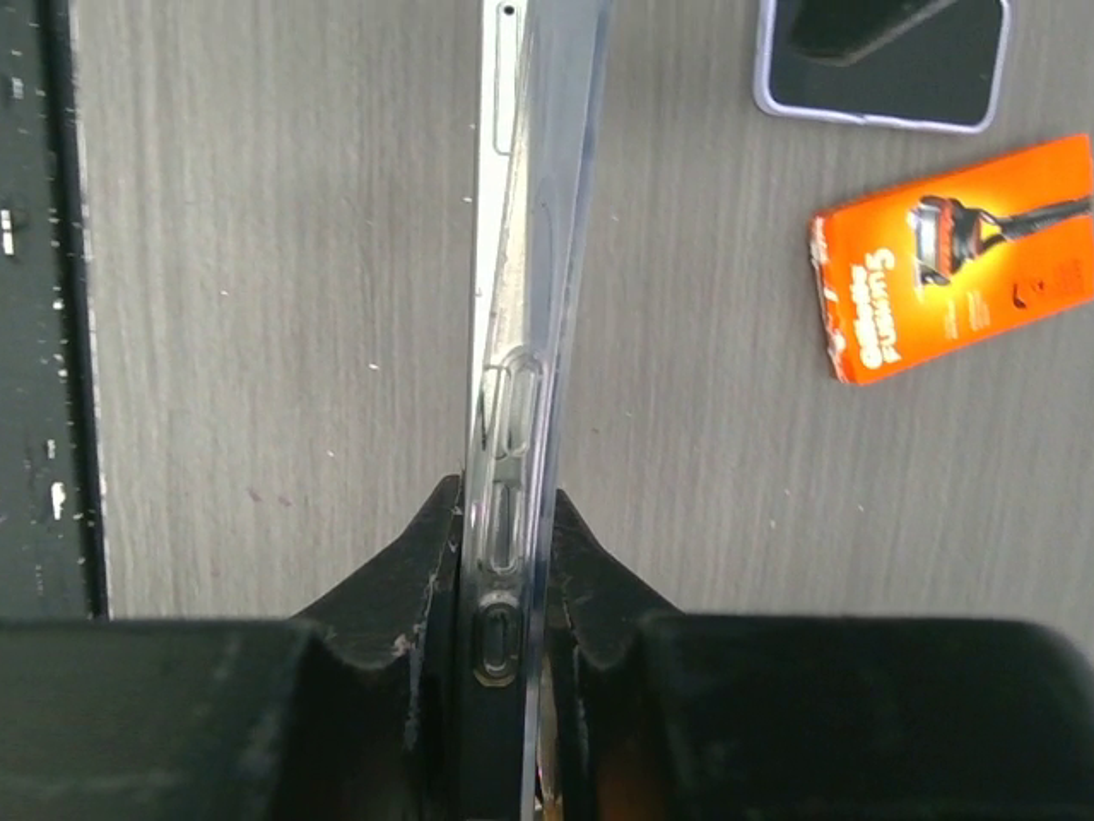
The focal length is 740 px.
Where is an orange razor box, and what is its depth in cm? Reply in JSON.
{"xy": [954, 257], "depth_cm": 42.3}
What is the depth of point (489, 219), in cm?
9.0
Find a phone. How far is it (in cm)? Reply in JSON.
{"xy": [869, 84], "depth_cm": 39.8}
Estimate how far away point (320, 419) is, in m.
0.372
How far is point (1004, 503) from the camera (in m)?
0.504
